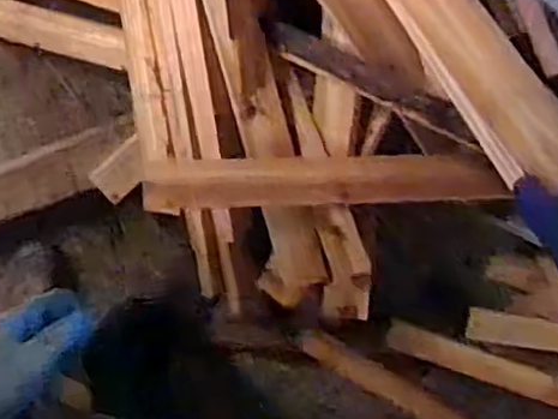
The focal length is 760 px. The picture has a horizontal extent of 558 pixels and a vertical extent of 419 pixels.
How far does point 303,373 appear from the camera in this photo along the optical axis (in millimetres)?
1146

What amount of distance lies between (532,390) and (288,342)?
312mm

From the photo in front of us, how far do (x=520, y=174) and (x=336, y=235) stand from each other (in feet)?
0.793

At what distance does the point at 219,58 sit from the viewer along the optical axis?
85.7 centimetres

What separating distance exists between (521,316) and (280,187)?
39.7 cm

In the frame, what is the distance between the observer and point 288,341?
1141 mm

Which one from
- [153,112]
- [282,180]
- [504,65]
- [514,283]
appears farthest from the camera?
[514,283]

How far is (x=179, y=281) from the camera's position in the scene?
112.6 centimetres

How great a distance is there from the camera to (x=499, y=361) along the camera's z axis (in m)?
1.095

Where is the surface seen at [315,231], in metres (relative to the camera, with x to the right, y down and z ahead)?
(0.038, 0.024, 0.905)

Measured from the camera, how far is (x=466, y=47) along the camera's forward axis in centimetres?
70.1

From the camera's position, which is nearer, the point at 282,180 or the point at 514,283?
the point at 282,180

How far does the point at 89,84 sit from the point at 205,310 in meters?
0.373

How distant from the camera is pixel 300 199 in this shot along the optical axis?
878 millimetres

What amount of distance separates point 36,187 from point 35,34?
22.5 centimetres

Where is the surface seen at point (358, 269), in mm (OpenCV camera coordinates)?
(86, 68, 923)

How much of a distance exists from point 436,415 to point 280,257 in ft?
1.144

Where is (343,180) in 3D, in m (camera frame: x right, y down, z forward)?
(0.068, -0.033, 0.881)

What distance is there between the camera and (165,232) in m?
1.109

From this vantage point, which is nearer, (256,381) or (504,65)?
(504,65)

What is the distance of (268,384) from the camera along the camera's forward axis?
1142mm

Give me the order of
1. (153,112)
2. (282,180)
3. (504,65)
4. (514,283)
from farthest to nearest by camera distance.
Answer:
(514,283) > (153,112) > (282,180) > (504,65)

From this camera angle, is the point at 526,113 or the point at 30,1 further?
the point at 30,1
